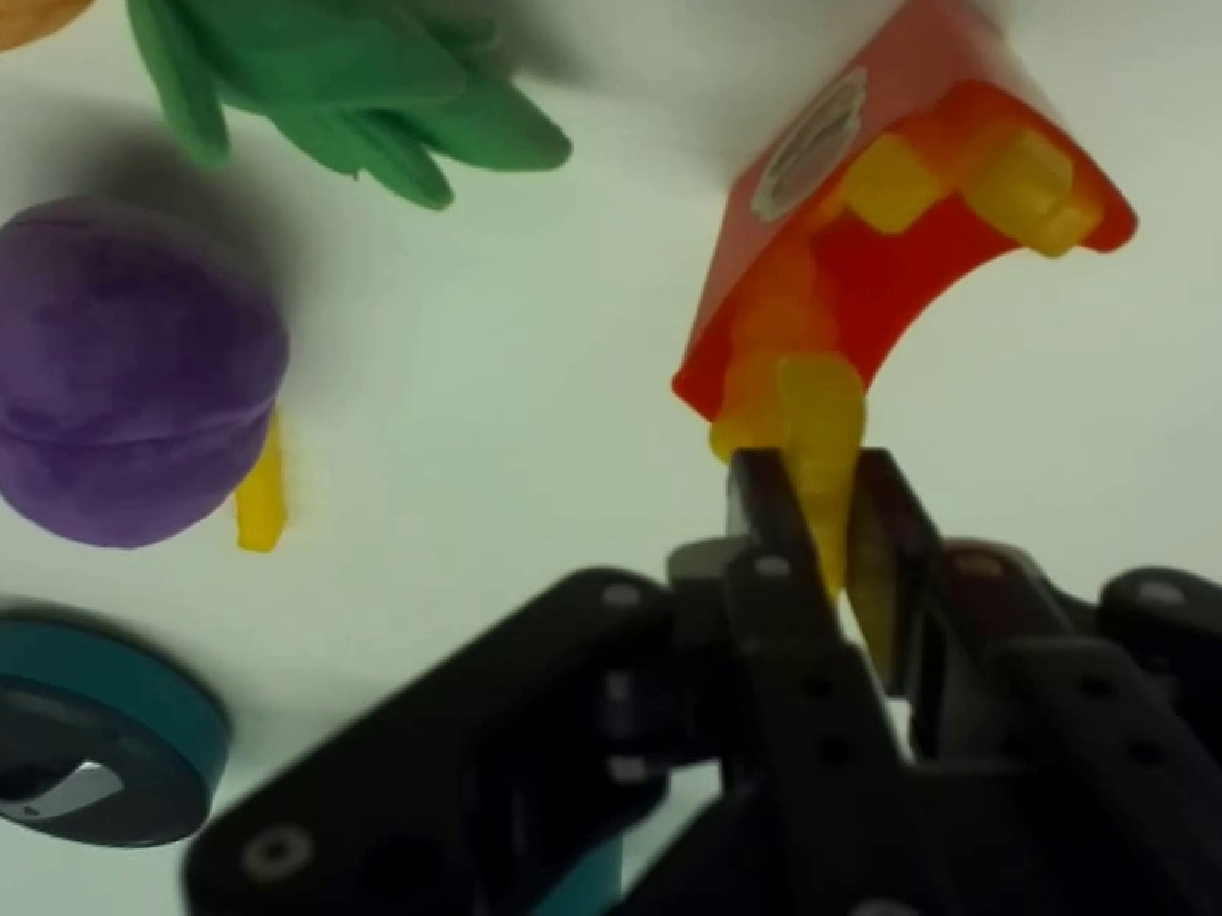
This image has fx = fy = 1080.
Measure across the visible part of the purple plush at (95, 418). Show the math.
True span ≈ 7.6 cm
Edges: (64, 537), (151, 215)
Apparent span = √((151 - 64)² + (537 - 215)²) = 334 px
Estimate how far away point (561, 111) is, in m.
0.226
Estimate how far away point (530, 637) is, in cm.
11.3
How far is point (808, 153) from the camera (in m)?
0.193
